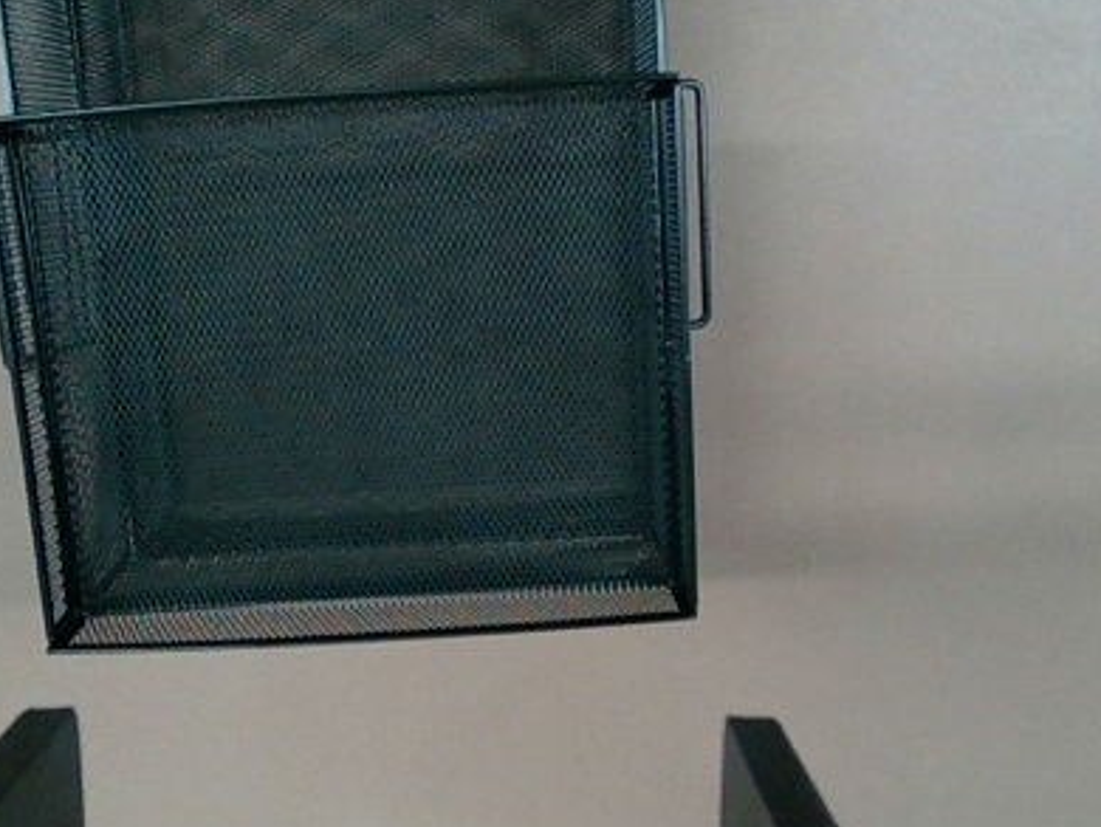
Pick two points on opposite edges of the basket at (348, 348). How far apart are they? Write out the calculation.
Physical size ≈ 25.1 cm
Edge pixels: (16, 381), (687, 345)
Size in pixels = √((687 − 16)² + (381 − 345)²) = 672 px
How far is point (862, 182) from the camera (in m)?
0.527
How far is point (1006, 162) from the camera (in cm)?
52.5
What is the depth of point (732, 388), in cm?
54.6
